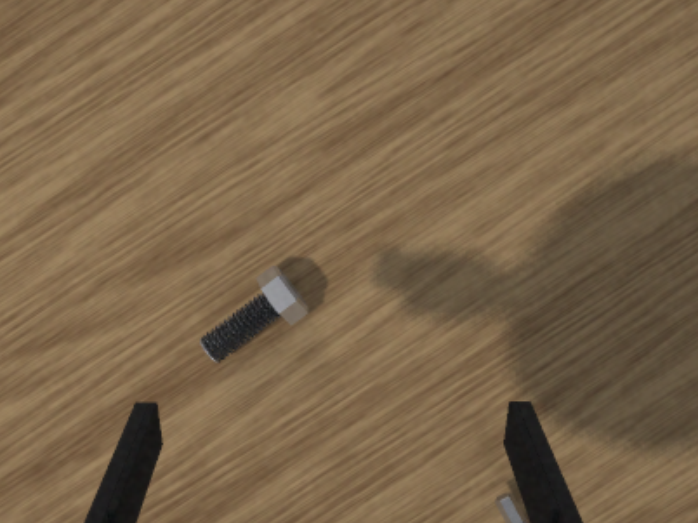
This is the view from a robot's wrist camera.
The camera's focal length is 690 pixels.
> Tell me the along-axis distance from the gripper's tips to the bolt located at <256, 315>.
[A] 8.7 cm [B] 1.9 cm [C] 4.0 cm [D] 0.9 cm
A
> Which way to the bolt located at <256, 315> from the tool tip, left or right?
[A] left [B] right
A
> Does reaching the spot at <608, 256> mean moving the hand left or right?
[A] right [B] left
A
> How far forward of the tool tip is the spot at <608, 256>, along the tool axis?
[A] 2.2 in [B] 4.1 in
B
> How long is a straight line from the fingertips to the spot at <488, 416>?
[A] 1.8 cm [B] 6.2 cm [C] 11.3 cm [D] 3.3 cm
C
